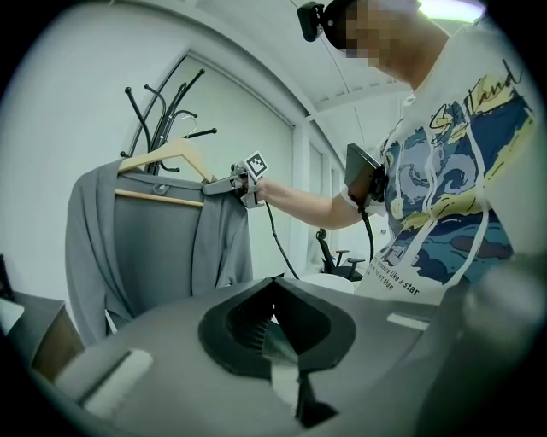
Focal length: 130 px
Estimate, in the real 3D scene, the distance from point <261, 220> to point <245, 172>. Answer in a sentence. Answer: It's about 0.89 metres.
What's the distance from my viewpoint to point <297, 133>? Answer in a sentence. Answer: The depth is 1.47 metres.
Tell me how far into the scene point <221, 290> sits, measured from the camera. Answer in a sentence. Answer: That's 0.08 metres.
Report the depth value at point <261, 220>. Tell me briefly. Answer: 1.20 metres, roughly.
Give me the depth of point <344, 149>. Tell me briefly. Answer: 2.34 metres, roughly.
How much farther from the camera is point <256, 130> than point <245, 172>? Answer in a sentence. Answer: It's 0.75 metres deeper.
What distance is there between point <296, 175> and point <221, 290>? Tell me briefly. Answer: 1.54 metres
